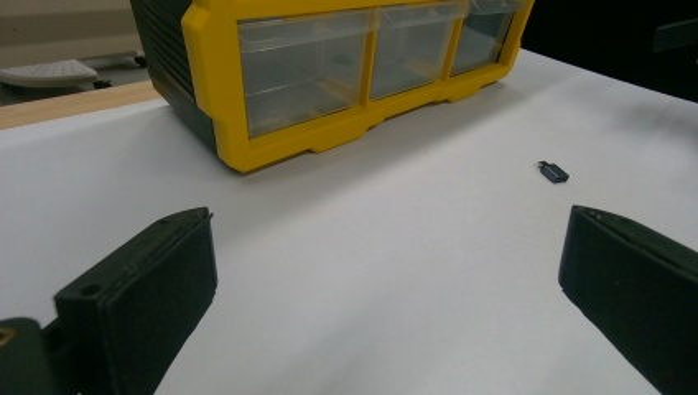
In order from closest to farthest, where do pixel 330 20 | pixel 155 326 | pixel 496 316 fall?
pixel 155 326, pixel 496 316, pixel 330 20

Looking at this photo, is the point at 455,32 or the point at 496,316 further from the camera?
the point at 455,32

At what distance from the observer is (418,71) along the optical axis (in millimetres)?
356

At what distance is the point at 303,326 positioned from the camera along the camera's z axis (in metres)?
0.178

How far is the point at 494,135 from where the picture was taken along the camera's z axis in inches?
13.92

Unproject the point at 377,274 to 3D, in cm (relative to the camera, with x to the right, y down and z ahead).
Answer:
(1.6, 4.4, 20.8)

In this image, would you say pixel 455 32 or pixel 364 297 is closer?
pixel 364 297

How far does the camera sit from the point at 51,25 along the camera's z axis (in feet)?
3.332

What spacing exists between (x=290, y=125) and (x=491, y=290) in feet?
0.604

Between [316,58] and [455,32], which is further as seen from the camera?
[455,32]

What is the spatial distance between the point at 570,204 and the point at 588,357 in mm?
135

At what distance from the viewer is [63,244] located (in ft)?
0.668

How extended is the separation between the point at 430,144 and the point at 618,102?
12.01 inches

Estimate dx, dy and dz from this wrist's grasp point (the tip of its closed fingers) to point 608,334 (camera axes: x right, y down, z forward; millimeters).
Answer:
(47, 23, -36)

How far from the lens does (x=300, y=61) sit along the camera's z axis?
10.02 inches

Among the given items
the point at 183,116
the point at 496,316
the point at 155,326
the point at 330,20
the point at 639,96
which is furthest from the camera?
the point at 639,96

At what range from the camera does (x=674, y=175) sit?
1.069 feet

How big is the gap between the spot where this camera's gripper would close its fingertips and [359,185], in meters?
0.158

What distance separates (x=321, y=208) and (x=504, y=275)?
0.406ft

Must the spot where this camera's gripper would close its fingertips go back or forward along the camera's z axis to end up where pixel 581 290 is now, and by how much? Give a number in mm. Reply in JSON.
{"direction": "back", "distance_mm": 29}

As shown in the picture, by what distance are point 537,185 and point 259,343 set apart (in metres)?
0.247

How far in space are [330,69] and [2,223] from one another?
23.3 centimetres

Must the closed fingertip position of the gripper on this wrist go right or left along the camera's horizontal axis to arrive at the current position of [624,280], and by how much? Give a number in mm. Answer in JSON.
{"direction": "right", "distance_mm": 47}

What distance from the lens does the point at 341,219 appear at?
0.240 meters

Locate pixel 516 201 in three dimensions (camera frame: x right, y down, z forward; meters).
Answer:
(0.128, 0.003, 0.274)

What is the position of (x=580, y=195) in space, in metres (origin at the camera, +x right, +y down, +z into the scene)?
(0.188, -0.002, 0.290)

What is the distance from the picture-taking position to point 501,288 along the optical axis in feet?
0.681
